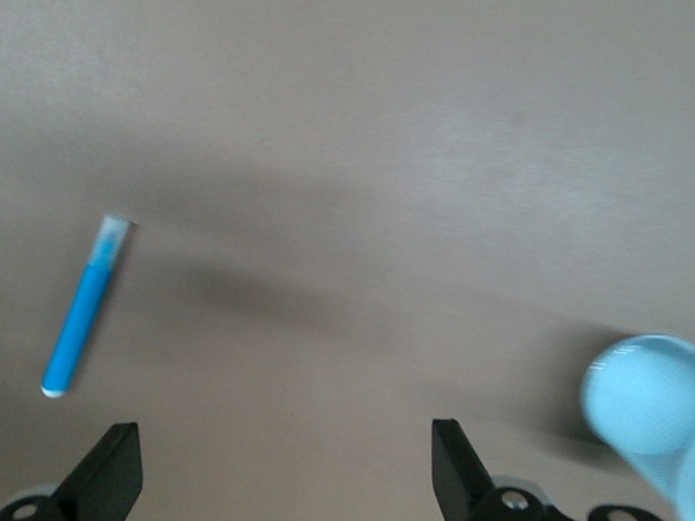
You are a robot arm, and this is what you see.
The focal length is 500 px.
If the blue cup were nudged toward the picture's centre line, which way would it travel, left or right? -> left
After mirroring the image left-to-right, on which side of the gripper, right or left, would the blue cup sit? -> left
